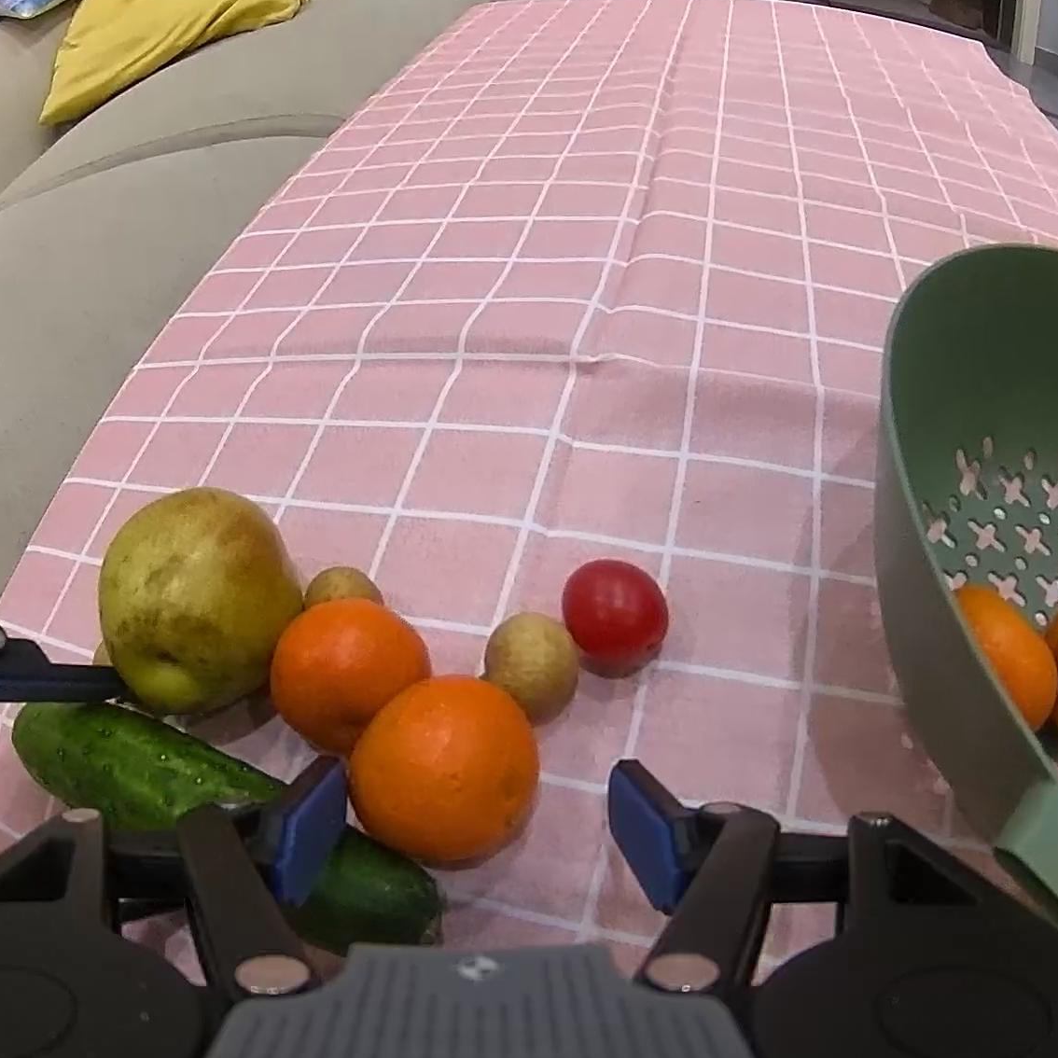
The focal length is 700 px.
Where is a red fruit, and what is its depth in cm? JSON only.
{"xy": [617, 614], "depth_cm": 18.2}
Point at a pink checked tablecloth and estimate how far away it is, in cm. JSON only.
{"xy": [537, 287], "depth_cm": 28.6}
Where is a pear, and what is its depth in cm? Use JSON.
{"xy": [190, 595], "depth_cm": 16.8}
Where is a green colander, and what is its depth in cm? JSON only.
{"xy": [948, 371], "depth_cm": 16.6}
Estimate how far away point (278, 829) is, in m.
0.096
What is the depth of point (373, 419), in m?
0.265
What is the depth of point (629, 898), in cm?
16.5
